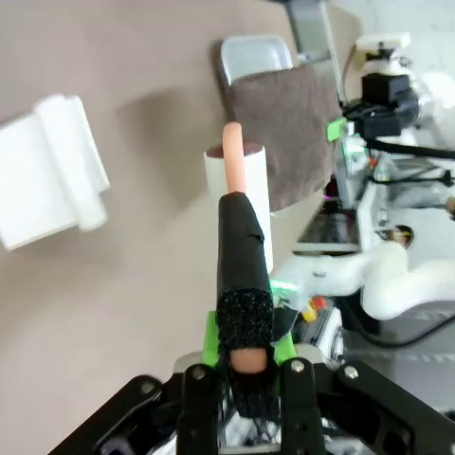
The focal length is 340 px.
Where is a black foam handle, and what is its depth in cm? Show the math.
Location: (242, 260)
Edge pixels: (219, 245), (263, 245)
Size in the image = 263 - 219 = 44 px
Physical size: about 1.7 cm
Depth = focal length * physical size / size in the image = 340 * 1.7 / 44 = 13.1 cm
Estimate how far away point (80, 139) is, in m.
0.236
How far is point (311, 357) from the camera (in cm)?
12.3
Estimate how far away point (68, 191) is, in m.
0.237
